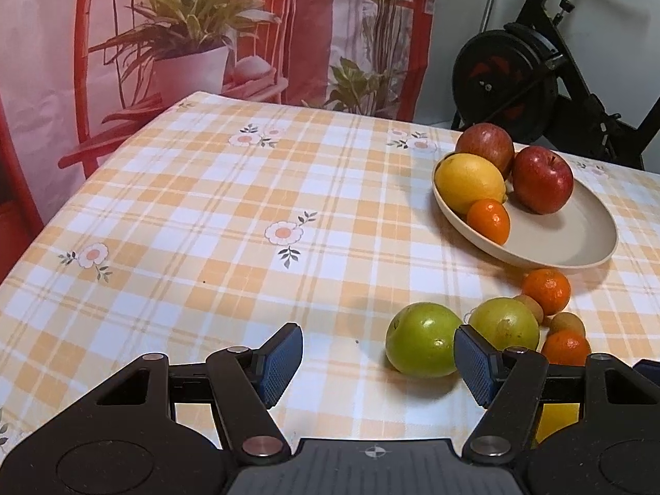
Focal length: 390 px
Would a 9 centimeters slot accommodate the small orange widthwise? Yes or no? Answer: yes
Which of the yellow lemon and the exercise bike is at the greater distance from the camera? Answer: the exercise bike
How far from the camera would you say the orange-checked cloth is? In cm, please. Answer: About 30.3 centimeters.
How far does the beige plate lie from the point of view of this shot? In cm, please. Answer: 34.5 centimeters, roughly.
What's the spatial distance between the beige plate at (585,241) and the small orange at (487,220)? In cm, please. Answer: Roughly 12.8 centimeters.
